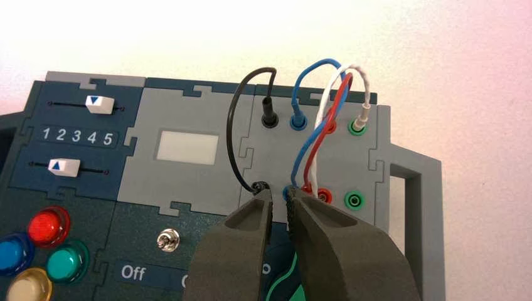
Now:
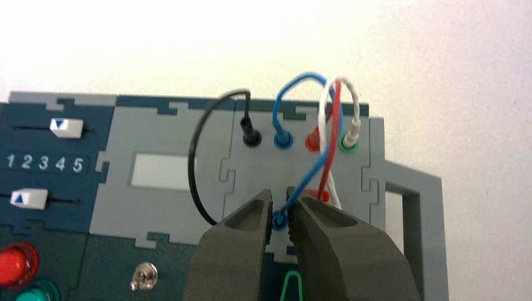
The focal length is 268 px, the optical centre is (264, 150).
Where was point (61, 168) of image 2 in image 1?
[93, 141]
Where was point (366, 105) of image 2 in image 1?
[375, 94]
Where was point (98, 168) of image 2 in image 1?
[127, 143]
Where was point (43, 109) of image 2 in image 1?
[77, 88]
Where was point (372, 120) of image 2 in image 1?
[380, 106]
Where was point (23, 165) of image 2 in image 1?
[57, 138]
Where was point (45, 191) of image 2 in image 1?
[78, 161]
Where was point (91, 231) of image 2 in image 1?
[119, 199]
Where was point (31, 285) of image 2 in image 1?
[64, 244]
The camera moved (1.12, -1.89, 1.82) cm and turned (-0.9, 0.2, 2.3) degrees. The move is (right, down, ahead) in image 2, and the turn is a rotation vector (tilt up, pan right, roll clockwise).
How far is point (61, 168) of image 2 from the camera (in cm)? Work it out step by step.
Same point in image 1: (93, 141)
Lens distortion: small
Corrected for the turn = (93, 141) rotated by (0.9, -0.2, -2.3) degrees = (91, 144)
Disparity in x = 91 - 61 = 30 px
Pixels from centre = 91 - 264 = -173 px
Depth = (focal length * move right - pixels from centre * move ahead) / disparity = (268 * 1.12 - (-173) * 1.82) / 30 = (300.16 - (-314.86)) / 30 = 615.02 / 30 = 20.5 cm
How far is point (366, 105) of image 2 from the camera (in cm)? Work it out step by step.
Same point in image 1: (375, 94)
Lens distortion: small
Corrected for the turn = (375, 94) rotated by (0.9, -0.2, -2.3) degrees = (372, 85)
Disparity in y = 85 - 105 = -20 px
Pixels from centre = 85 - 150 = -65 px
Depth = (focal length * move down - pixels from centre * move ahead) / disparity = (268 * (-1.89) - (-65) * 1.82) / (-20) = (-506.52 - (-118.3)) / (-20) = -388.22 / (-20) = 19.4 cm
